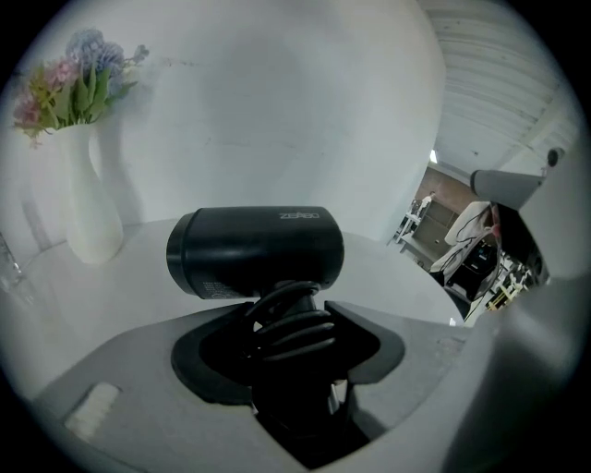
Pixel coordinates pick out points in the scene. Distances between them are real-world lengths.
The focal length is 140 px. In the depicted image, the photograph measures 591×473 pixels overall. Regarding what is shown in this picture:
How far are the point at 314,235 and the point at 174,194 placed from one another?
0.964 feet

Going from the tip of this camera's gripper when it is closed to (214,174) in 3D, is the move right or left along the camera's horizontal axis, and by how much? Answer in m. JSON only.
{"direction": "left", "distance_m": 0.173}

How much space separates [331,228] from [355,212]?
610mm

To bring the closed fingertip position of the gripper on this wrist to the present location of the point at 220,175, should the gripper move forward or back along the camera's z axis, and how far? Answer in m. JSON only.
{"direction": "forward", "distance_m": 0.149}

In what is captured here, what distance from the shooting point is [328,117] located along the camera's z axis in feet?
1.014

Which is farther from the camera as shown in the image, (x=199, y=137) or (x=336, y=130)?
(x=336, y=130)

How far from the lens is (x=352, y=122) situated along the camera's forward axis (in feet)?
1.164

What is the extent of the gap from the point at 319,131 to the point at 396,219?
1334 mm

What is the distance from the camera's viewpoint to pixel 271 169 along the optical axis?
1.035 ft

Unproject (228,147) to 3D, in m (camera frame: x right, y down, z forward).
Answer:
(-0.134, -0.177, 0.237)

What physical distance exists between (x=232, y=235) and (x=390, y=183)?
3.075ft

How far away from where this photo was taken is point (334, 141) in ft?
1.199

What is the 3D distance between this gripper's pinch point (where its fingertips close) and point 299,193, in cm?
33.9

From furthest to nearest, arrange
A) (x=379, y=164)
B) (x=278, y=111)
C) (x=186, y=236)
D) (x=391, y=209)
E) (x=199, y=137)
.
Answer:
(x=391, y=209), (x=379, y=164), (x=278, y=111), (x=199, y=137), (x=186, y=236)

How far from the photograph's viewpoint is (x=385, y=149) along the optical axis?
0.522m

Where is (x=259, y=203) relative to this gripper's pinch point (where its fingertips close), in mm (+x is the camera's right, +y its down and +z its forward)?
(-98, -134, 237)

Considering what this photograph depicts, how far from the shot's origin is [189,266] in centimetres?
8.7

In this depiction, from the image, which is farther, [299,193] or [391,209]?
[391,209]

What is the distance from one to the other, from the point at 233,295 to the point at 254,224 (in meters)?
0.060

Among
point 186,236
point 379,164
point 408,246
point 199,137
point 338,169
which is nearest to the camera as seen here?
point 186,236

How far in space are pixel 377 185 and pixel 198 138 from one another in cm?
75.3

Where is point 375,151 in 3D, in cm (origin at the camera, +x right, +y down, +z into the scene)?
(34.0, -35.4, 49.2)

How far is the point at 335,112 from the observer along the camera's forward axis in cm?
30.9

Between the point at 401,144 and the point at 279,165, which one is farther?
the point at 401,144

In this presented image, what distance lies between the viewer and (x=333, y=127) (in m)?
0.335

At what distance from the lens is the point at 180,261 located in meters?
0.085

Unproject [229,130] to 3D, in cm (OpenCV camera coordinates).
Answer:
(-12.8, -20.5, 22.0)
